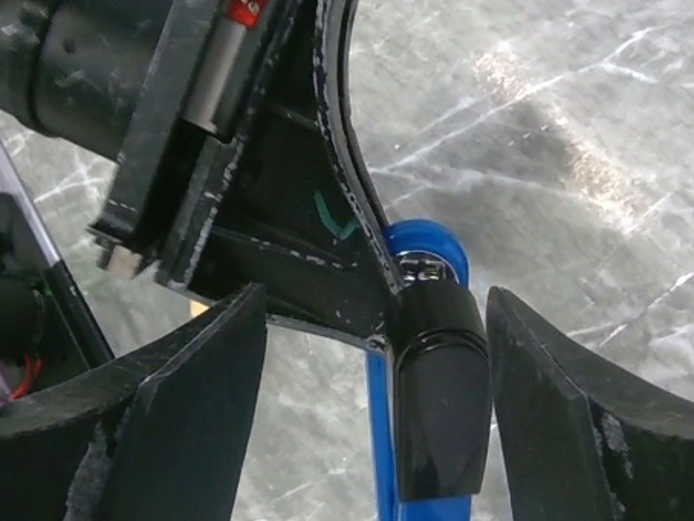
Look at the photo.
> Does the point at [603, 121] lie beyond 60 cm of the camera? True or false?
false
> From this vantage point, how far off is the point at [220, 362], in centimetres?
The distance from the camera to the point at [220, 362] is 11.8 cm.
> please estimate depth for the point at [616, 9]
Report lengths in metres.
The distance between the lens and the point at [616, 9] is 0.301 m.
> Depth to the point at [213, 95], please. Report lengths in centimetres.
The point at [213, 95] has a depth from the camera of 15.7 cm.
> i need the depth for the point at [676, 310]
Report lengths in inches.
The point at [676, 310] has a depth from the camera of 11.1 in.
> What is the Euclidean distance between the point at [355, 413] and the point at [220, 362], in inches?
The segment joining the point at [355, 413] and the point at [220, 362] has a length of 9.7 in.
